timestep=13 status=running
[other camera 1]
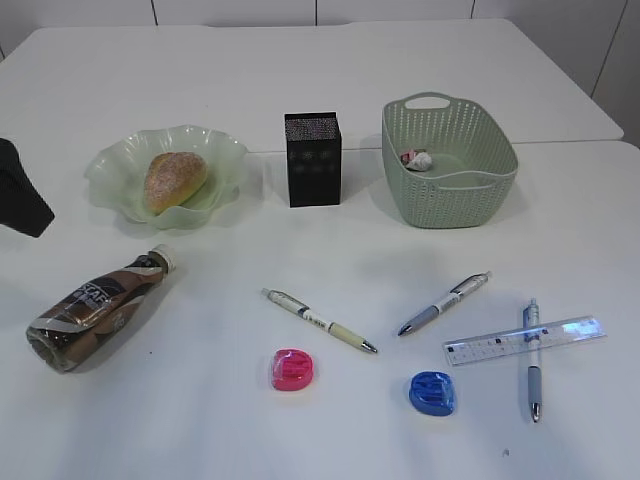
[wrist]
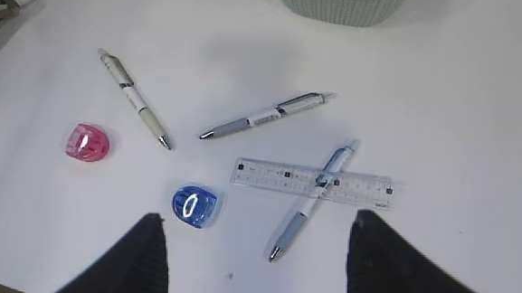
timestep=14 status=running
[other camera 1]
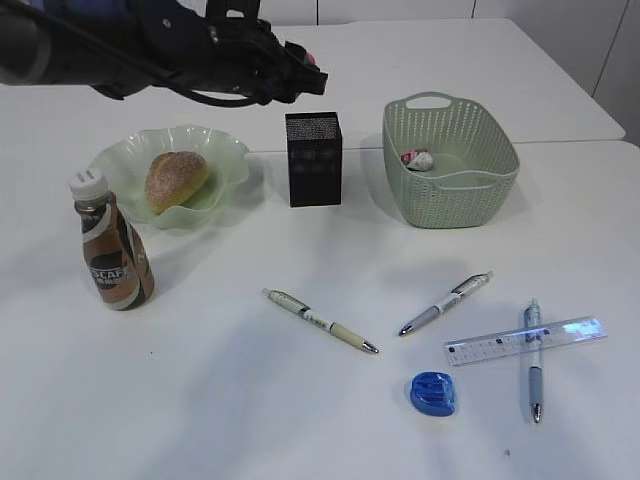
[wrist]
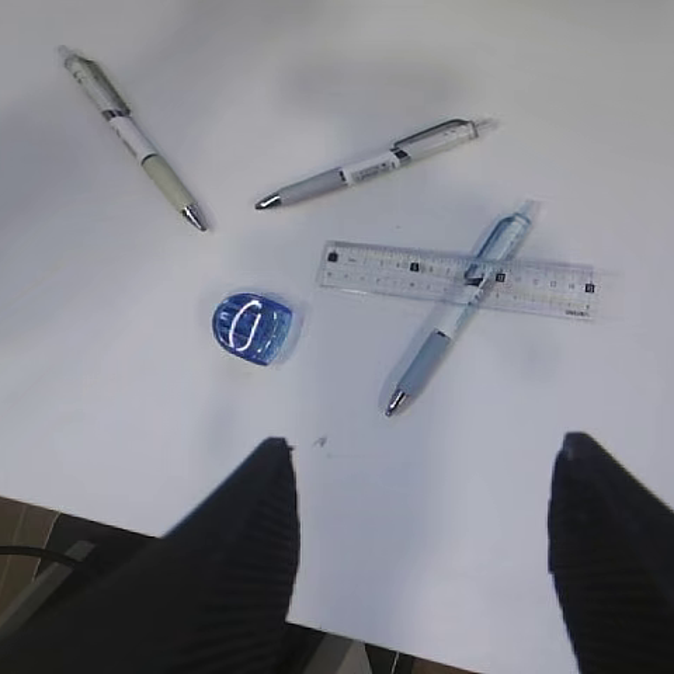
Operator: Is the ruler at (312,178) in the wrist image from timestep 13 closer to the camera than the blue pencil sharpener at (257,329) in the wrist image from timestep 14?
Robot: no
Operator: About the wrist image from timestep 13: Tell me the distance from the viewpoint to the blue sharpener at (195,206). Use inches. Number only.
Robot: 17.1
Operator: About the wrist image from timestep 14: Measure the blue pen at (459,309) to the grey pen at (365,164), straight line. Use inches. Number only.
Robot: 4.0
